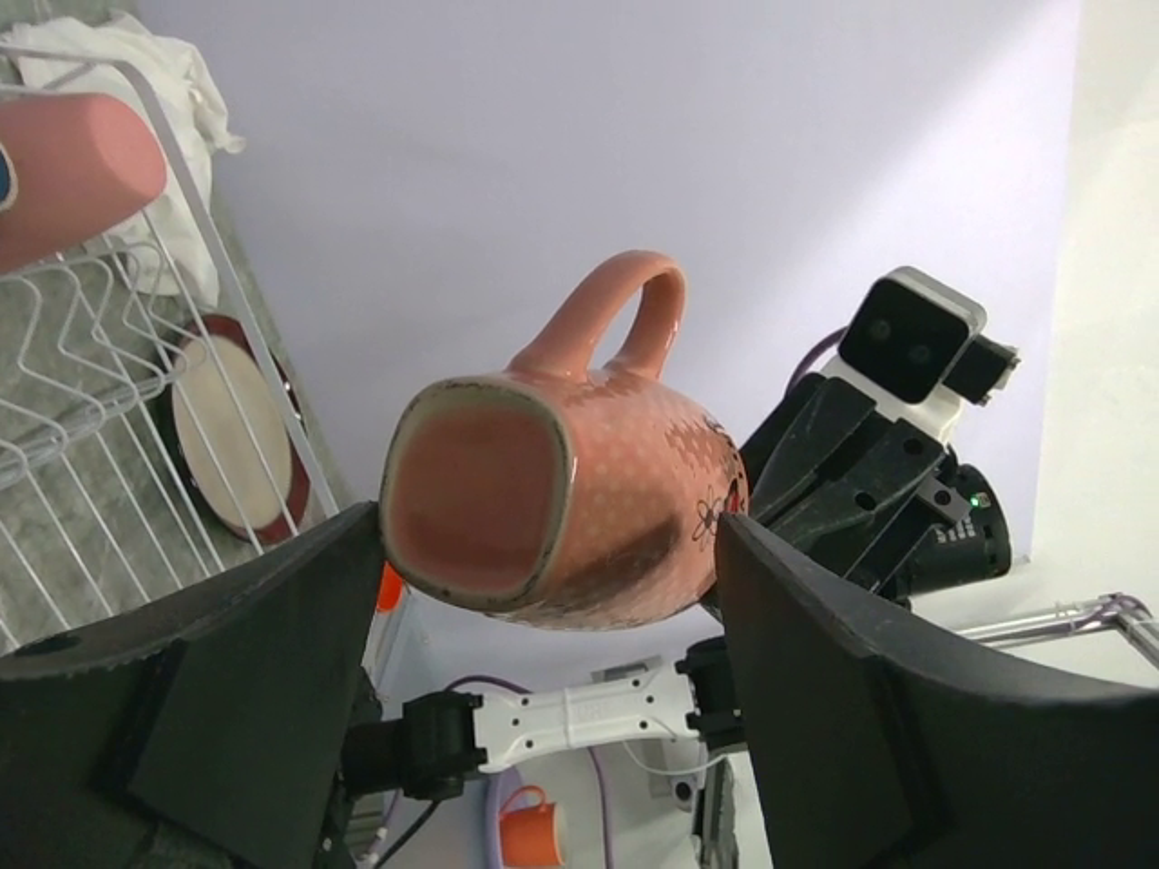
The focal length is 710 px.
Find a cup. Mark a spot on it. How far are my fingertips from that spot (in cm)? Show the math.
Where the fingertips would meet: pixel (548, 523), depth ~ 14.9 cm
Cup: pixel (556, 493), depth ~ 12.0 cm
Ahead = object depth - fingertip depth = 12.0 - 14.9 = -2.9 cm
Right of the fingertips ~ 0.2 cm
Down from the fingertips ~ -0.9 cm
Total distance = sqrt(ahead**2 + right**2 + down**2) = sqrt((-2.9)**2 + 0.2**2 + (-0.9)**2) = 3.0 cm
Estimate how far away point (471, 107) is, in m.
0.691
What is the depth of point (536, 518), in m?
0.122
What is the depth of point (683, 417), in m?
0.168
